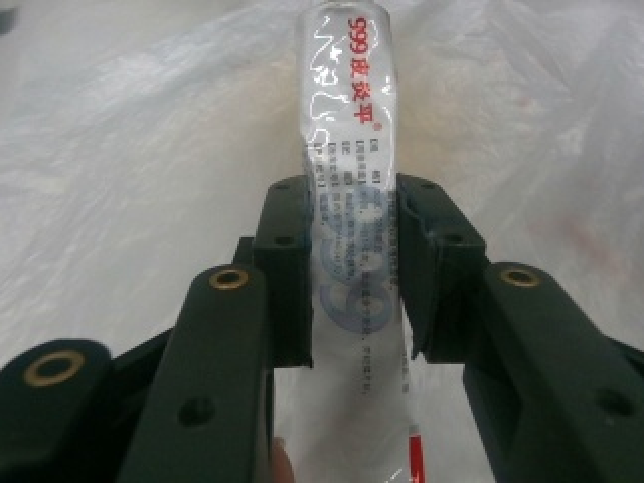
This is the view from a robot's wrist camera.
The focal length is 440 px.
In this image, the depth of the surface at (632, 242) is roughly 17.3 centimeters.
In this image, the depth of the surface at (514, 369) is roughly 6.3 centimeters.
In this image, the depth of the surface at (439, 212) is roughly 9.1 centimeters.
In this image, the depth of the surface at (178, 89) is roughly 22.4 centimeters.
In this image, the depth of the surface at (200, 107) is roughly 21.7 centimeters.
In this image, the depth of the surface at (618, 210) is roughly 18.1 centimeters.
